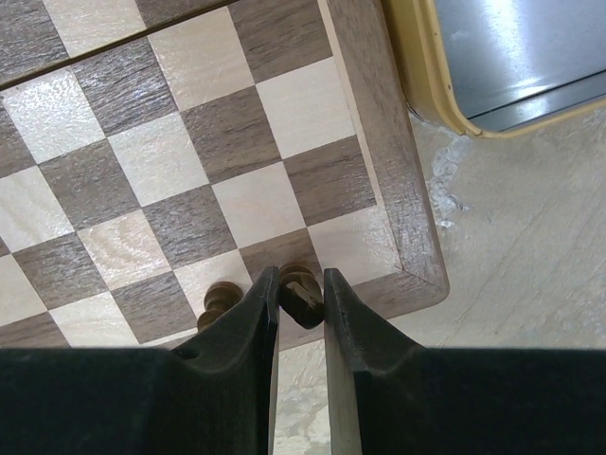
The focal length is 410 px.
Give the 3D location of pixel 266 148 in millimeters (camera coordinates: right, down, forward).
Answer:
(-14, -31, 161)

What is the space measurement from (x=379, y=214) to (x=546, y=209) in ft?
0.30

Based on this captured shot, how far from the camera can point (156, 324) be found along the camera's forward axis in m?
0.19

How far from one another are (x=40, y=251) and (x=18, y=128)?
51mm

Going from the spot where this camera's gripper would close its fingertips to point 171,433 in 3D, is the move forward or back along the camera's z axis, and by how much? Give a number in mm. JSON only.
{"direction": "back", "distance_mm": 113}

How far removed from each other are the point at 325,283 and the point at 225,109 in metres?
0.08

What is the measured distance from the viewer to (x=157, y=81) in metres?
0.15

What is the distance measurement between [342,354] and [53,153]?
0.14m

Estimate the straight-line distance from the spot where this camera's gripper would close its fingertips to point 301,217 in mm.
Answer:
31

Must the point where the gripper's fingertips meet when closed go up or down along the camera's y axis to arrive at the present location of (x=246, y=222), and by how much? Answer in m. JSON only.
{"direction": "up", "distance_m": 0.020}

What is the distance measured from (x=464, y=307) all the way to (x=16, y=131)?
0.716 ft

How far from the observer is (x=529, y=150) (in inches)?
7.45

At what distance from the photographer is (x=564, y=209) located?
19.9cm

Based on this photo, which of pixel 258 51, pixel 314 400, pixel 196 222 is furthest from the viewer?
pixel 314 400

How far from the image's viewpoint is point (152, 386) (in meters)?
0.03

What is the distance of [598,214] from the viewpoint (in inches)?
7.87

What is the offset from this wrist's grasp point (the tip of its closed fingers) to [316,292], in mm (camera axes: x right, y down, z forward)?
(5, 7, 9)

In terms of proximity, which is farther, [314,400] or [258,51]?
[314,400]

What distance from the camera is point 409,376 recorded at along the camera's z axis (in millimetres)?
36

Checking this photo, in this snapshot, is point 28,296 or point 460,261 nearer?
point 28,296

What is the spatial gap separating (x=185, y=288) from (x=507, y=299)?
16.4 centimetres

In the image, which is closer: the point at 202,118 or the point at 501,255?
the point at 202,118

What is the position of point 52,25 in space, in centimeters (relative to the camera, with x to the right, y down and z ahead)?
(-8.9, -7.2, 14.6)

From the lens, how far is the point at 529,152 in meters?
0.19

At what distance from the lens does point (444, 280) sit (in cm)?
18.3

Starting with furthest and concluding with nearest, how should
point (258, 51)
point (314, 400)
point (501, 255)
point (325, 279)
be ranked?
point (314, 400)
point (501, 255)
point (258, 51)
point (325, 279)

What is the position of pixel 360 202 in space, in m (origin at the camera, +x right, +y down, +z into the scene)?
(0.024, -0.010, 0.169)
